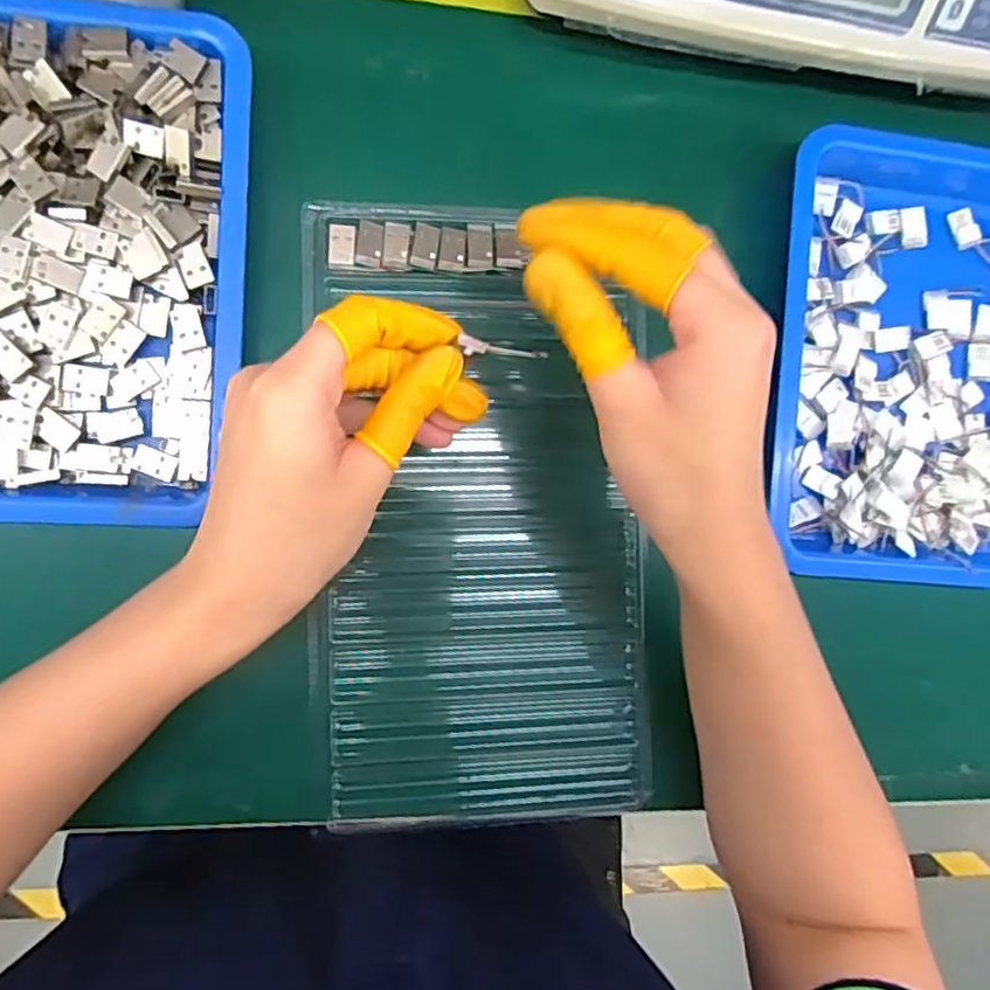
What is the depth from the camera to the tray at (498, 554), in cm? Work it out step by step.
Opposite edges: (470, 209), (482, 824)
Actual span parallel to the image plane: about 29.5 cm
Span in pixels = sqrt((482 - 470)^2 + (824 - 209)^2) = 615 px
Focal length: about 690 px
Distance from the camera = focal length * actual span / span in pixels = 690 * 29.5 / 615 = 33.1 cm
